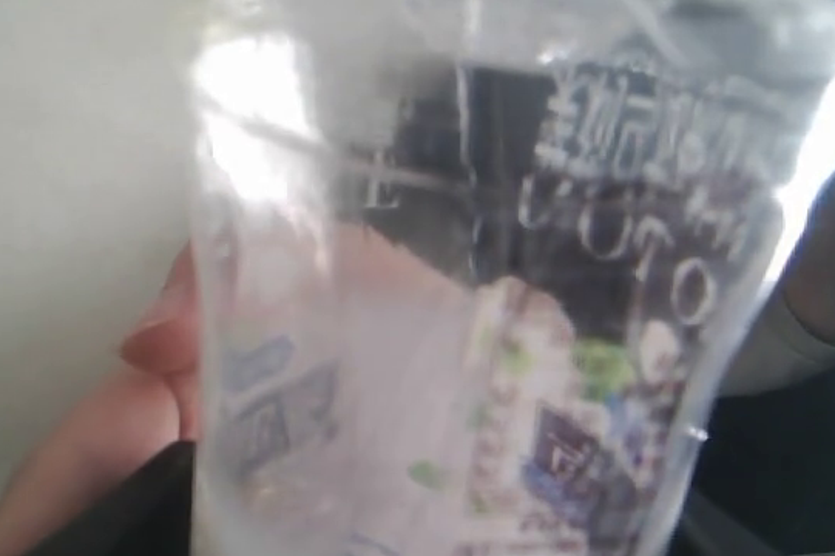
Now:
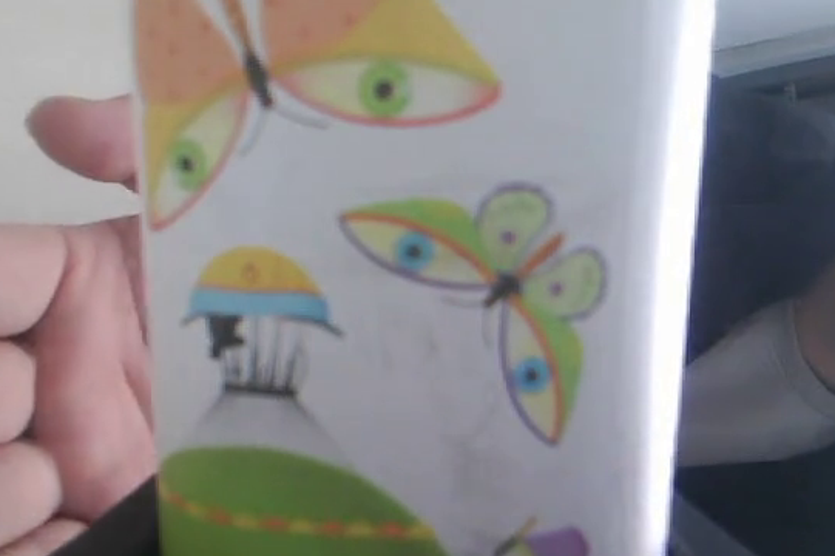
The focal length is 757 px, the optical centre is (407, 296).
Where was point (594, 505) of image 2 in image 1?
moved
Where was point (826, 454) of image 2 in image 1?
[800, 390]
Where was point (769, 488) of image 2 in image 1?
[743, 423]
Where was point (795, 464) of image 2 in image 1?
[770, 399]
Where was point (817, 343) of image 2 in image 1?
[802, 284]
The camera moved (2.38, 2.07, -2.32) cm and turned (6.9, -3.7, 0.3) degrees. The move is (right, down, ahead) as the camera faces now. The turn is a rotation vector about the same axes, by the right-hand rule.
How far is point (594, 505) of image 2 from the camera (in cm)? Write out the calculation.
In image 1: it moved, so can't triangulate
Depth ~ 7.7 cm
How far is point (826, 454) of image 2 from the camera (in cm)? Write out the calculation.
In image 1: (800, 390)
Lens distortion: small
Corrected for the turn = (800, 390) rotated by (-6.9, 3.7, -0.3) degrees = (875, 488)
Parallax in x = 875 - 826 = 49 px
Pixels from centre = 875 - 407 = 468 px
Depth = (focal length * move right - pixels from centre * move ahead) / parallax = (757 * 2.38 - 468 * (-2.32)) / 49 = (1801.66 - (-1085.76)) / 49 = 2887.42 / 49 = 58.9 cm
